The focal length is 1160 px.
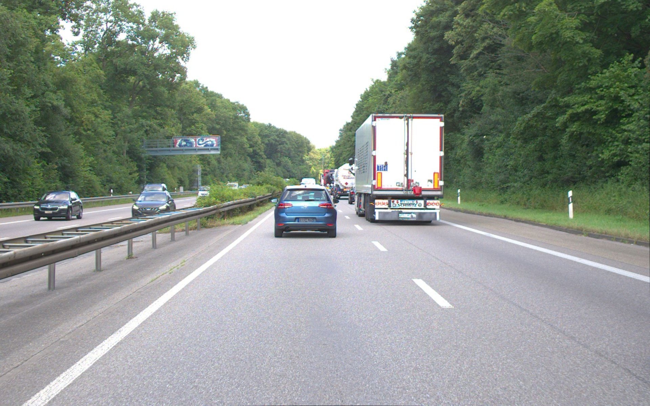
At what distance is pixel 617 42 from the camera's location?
4736 cm

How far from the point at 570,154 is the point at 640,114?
1065 centimetres

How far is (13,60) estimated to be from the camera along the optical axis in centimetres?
6769

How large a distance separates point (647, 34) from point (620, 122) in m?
5.26

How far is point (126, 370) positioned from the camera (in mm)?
9309

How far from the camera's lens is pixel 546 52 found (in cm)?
5529

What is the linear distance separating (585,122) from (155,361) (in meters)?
38.0

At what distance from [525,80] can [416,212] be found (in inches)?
950

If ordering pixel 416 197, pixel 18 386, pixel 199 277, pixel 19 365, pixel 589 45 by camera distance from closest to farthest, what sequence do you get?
1. pixel 18 386
2. pixel 19 365
3. pixel 199 277
4. pixel 416 197
5. pixel 589 45

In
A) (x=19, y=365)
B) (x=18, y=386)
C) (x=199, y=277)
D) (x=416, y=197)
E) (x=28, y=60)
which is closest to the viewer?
(x=18, y=386)

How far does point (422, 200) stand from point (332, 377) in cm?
3204

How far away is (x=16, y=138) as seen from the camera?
212ft

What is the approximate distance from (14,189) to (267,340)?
204ft

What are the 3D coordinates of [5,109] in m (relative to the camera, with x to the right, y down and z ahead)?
(-18.51, -5.21, 67.72)

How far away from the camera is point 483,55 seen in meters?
79.3

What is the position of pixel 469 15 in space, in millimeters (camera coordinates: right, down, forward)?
(10028, -12467, 79463)

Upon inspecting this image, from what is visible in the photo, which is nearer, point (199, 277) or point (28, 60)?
point (199, 277)

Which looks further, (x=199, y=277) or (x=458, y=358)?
(x=199, y=277)

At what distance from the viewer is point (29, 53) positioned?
79996 mm

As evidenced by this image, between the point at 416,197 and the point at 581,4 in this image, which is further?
the point at 581,4

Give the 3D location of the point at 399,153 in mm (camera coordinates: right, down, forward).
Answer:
(2721, -1591, 40874)

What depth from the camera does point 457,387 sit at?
867 cm

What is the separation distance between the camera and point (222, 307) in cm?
1407
